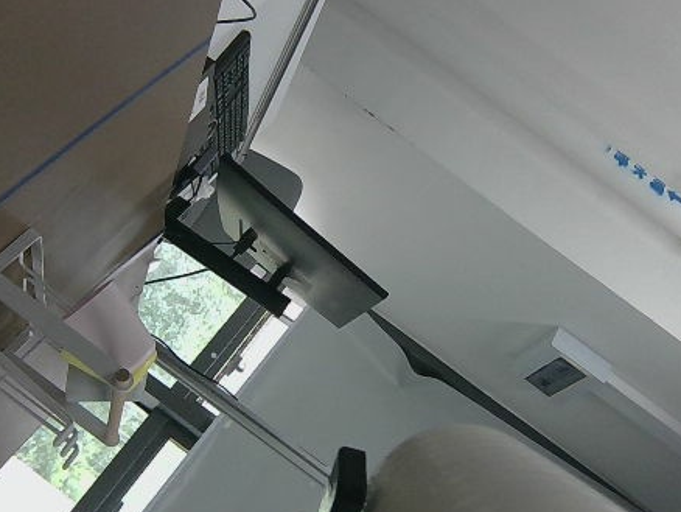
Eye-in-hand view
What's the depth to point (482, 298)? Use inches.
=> 108.5
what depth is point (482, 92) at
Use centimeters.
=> 257.9
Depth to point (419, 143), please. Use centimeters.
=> 242.9
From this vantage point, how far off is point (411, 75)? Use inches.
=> 100.7
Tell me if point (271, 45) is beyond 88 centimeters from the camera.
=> Yep
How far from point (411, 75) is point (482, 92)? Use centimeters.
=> 26.1
